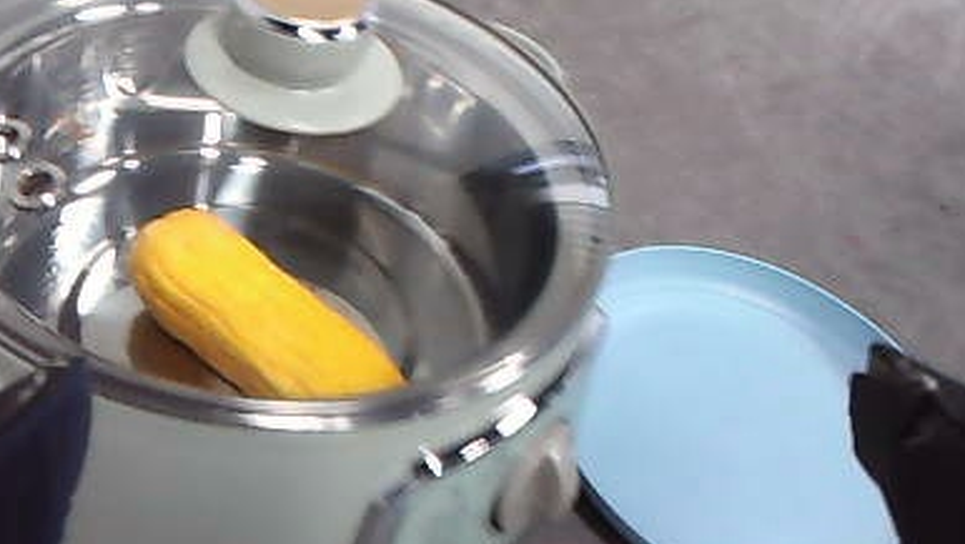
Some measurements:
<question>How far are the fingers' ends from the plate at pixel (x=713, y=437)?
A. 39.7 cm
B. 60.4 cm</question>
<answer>A. 39.7 cm</answer>
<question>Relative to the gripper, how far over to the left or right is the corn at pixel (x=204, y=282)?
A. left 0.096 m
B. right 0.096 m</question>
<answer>A. left 0.096 m</answer>
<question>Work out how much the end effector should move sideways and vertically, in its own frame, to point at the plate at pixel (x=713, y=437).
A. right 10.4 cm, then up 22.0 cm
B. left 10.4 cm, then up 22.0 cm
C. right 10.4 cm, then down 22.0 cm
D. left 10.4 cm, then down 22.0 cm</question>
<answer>C. right 10.4 cm, then down 22.0 cm</answer>
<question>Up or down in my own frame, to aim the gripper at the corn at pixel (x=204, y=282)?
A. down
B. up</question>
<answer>A. down</answer>
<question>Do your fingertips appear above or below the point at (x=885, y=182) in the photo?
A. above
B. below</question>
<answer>B. below</answer>
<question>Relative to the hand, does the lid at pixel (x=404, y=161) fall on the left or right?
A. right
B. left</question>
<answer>B. left</answer>
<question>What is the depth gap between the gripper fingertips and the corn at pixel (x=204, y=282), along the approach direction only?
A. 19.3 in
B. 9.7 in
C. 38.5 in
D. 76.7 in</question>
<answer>B. 9.7 in</answer>
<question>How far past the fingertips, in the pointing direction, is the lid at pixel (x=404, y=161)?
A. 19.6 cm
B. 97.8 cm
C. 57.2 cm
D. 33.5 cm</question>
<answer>D. 33.5 cm</answer>
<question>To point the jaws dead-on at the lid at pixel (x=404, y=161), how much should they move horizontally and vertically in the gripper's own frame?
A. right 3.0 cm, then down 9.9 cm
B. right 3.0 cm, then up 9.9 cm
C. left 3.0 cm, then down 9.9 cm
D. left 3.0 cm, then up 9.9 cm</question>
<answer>C. left 3.0 cm, then down 9.9 cm</answer>
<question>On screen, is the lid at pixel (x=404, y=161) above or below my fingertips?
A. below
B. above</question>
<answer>B. above</answer>
